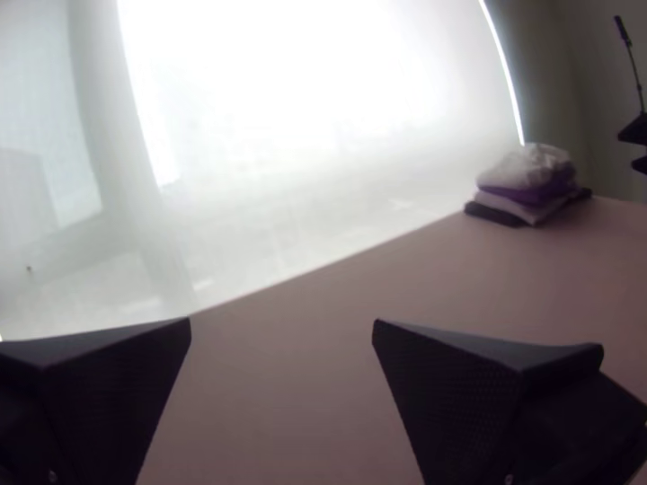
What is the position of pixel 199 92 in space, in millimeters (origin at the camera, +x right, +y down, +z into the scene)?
(-256, -329, 575)

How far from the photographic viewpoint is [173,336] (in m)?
0.087

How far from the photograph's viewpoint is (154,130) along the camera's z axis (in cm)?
55.0

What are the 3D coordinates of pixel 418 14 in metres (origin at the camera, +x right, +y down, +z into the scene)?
(0.330, -0.715, 0.757)

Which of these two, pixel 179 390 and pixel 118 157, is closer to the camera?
pixel 179 390

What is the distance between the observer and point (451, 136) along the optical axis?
0.871m

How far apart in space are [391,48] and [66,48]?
2.763ft

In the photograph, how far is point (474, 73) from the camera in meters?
0.881

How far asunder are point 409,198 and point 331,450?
2.385 ft

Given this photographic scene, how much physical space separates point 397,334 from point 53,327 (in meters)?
0.799

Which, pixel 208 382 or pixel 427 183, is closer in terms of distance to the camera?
pixel 208 382

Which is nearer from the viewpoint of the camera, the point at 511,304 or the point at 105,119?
the point at 511,304

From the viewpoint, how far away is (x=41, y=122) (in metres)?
0.433

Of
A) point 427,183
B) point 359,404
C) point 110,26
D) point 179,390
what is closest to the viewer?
point 359,404

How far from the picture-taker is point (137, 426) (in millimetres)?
60

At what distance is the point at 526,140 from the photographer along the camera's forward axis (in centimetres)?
105.8

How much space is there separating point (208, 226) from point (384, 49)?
2.182 ft

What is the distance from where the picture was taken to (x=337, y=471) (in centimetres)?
18.8

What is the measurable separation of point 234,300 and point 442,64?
912mm

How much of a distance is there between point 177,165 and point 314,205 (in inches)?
12.82

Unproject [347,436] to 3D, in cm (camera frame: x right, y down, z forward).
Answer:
(2.5, 15.9, 22.0)

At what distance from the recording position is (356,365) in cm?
30.5

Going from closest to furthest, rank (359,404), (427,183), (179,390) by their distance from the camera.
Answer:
(359,404) < (179,390) < (427,183)
